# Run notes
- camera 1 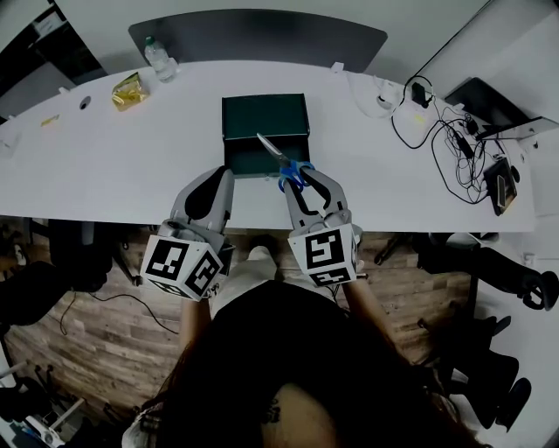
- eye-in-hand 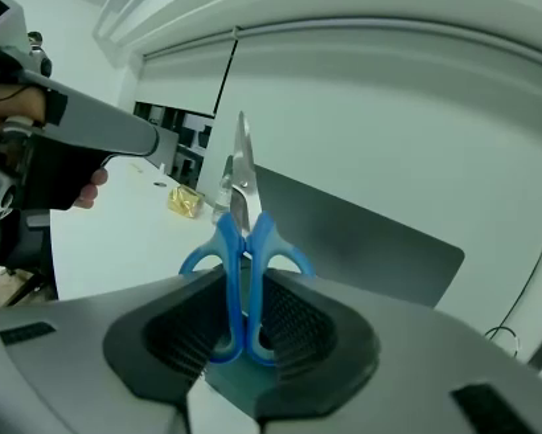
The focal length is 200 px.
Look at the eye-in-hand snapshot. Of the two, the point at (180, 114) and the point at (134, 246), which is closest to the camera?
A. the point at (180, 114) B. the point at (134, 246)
B.

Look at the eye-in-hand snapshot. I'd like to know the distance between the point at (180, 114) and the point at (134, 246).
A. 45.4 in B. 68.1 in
B.

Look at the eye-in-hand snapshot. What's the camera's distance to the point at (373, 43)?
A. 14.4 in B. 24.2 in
B.

